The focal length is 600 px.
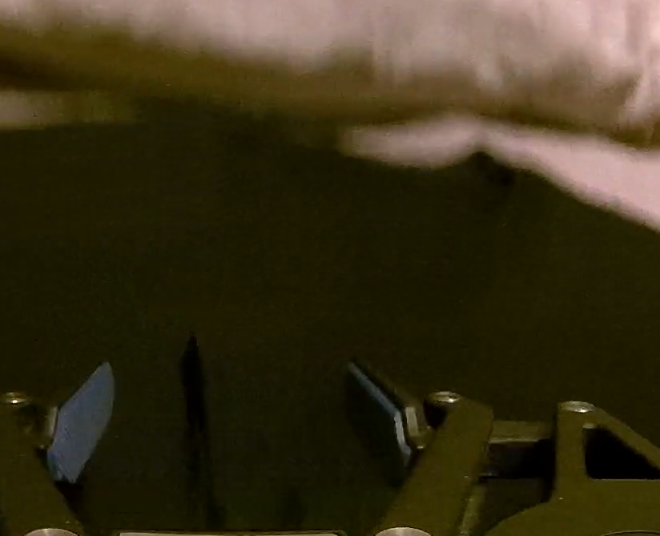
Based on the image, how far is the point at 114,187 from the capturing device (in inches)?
10.51

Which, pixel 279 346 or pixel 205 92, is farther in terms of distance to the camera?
pixel 205 92

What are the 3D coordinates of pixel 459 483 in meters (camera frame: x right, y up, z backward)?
(0.019, -0.030, -0.080)

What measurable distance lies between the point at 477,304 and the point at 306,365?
94 mm

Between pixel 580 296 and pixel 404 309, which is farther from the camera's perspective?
pixel 580 296

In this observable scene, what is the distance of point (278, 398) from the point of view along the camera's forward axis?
212 mm

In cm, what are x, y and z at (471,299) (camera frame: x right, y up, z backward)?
(6.7, -1.5, -27.7)

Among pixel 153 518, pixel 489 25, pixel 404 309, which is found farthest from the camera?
pixel 489 25

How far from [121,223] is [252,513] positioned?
14.1 cm

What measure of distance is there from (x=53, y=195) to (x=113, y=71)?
130mm

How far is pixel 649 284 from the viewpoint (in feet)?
1.029

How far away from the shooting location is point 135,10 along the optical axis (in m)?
0.320

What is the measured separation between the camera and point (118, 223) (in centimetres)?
25.1

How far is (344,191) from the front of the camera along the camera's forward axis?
0.314m

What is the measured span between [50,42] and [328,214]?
20.4 centimetres

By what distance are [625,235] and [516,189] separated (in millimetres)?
79

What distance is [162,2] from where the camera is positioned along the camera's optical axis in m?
0.325

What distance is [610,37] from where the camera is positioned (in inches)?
16.76

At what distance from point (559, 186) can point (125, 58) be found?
283 millimetres

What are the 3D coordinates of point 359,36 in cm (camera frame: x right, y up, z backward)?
(2.2, 14.8, -36.7)

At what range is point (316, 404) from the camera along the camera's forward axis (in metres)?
0.216

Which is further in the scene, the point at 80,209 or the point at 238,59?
the point at 238,59

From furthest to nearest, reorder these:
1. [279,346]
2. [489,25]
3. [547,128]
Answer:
[547,128]
[489,25]
[279,346]
